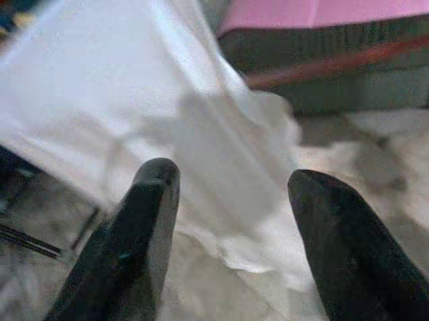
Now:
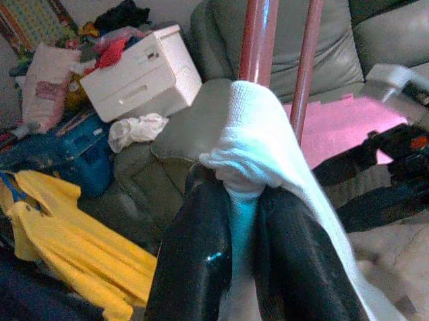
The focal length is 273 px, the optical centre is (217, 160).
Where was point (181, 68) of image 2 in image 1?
out of view
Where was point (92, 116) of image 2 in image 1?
out of view
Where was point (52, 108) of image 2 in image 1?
out of view
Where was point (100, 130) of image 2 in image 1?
out of view
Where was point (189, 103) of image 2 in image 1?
out of view
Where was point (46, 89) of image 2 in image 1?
out of view
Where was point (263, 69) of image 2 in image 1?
moved
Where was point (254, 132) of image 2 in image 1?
moved
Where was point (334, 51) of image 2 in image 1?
out of view
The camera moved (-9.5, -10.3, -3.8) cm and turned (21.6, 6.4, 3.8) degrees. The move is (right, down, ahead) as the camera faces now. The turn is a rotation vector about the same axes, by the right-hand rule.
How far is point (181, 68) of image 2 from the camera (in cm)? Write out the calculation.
In image 1: out of view, so can't triangulate
Estimated depth ≈ 111.1 cm
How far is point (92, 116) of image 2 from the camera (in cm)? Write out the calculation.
In image 1: out of view, so can't triangulate
Estimated depth ≈ 110.6 cm
